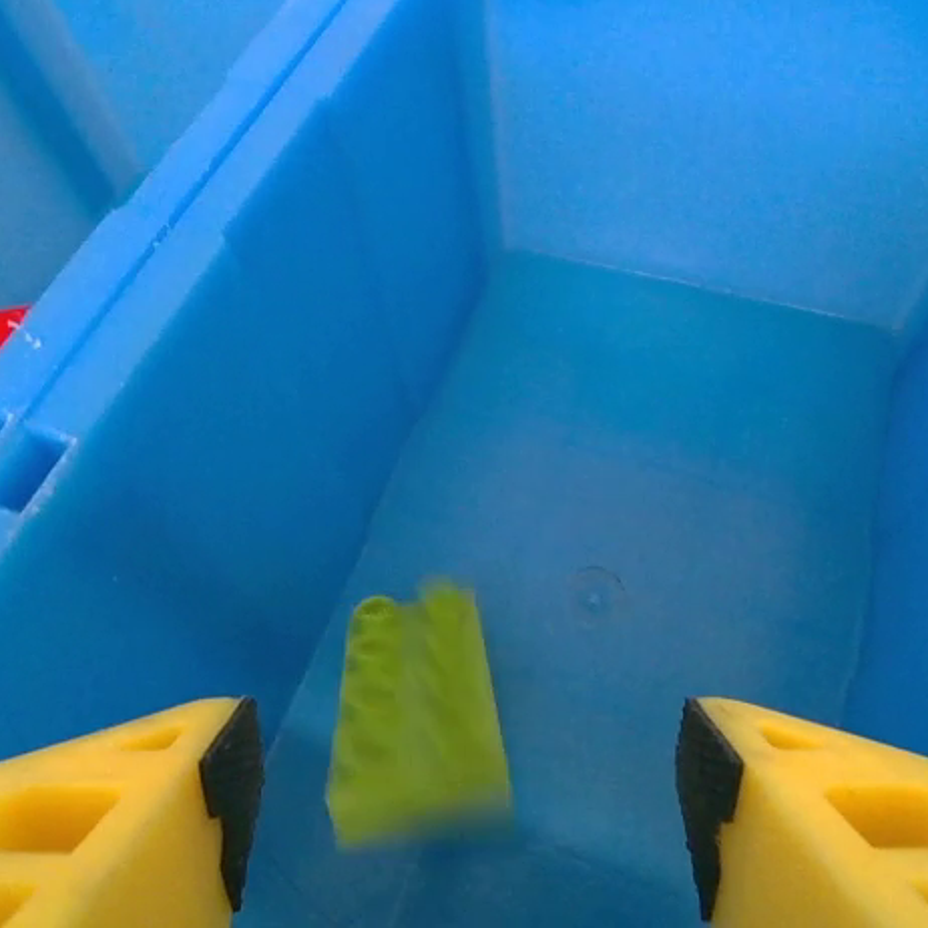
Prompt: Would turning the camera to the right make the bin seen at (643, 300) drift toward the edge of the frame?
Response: no

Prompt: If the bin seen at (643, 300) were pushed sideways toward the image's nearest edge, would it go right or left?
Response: right

